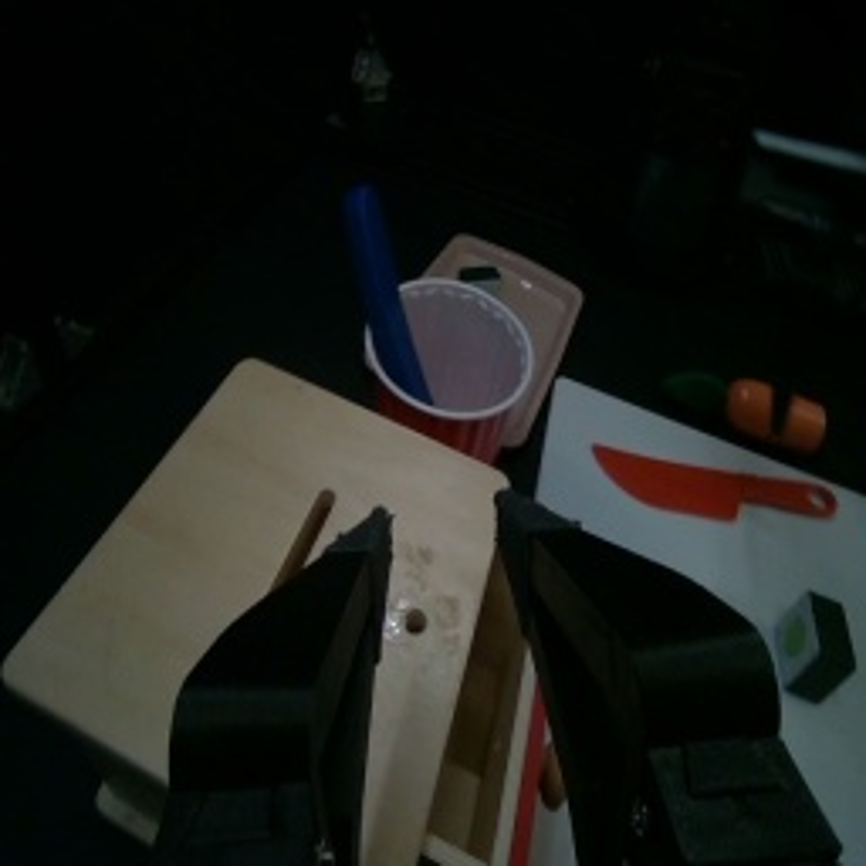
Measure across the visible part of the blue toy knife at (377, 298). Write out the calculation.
Real span ~ 1.9 cm
Endpoints: (364, 302), (397, 293)
Span in the image = sqrt((397 - 364)**2 + (302 - 293)**2) = 34 px
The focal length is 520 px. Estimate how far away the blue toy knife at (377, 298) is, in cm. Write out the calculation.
Distance = focal length * real span / span in the image = 520 * 1.9 / 34 = 29.1 cm
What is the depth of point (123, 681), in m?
0.17
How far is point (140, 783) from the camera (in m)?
0.18
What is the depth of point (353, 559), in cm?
11.0
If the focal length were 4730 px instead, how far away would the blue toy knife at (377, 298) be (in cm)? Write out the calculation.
Distance = focal length * real span / span in the image = 4730 * 1.9 / 34 = 264.3 cm
